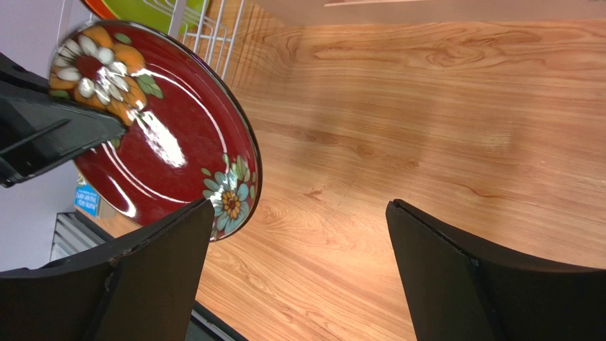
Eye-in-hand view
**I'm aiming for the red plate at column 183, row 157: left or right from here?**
Left, as far as I can tell.

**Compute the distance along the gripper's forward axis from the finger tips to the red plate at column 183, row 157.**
Approximately 5.7 cm.

